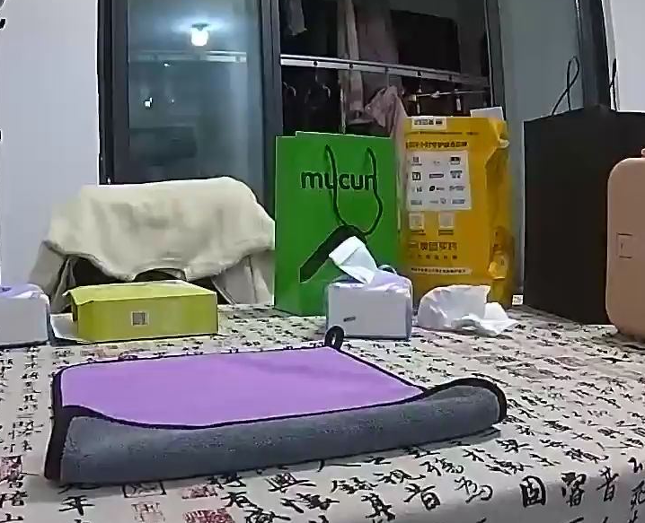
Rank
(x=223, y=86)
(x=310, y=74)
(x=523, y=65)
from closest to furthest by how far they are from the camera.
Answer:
(x=223, y=86)
(x=523, y=65)
(x=310, y=74)

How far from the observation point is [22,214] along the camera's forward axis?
2.103m

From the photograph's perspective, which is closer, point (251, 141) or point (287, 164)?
point (287, 164)

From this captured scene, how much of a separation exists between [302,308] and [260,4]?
1884 mm

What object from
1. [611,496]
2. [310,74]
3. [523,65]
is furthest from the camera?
[310,74]

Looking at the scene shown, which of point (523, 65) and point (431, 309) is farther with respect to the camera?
point (523, 65)

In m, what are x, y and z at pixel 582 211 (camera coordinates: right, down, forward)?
(0.401, -0.089, 0.984)

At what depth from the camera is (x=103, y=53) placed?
2.313 m

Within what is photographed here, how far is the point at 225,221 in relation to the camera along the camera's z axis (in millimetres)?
1821

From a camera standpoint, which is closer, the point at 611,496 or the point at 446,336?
the point at 611,496

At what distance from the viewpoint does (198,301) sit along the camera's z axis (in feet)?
2.667

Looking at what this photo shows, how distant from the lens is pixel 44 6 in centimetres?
215.0

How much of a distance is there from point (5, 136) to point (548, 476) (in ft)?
7.123

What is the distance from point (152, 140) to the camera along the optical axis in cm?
246.6

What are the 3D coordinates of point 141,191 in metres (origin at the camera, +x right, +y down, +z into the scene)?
(-0.484, -0.199, 1.780)

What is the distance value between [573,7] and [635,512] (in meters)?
3.233

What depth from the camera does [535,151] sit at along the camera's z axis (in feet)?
3.681

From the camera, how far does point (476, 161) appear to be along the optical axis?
3.425ft

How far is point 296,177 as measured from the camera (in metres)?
0.992

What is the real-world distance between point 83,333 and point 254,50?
2.006 meters

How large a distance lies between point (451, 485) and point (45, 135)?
214.9cm

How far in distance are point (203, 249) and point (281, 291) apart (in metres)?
0.811

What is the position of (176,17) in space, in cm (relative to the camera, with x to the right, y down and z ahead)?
(-53.0, -96.8, 245.7)
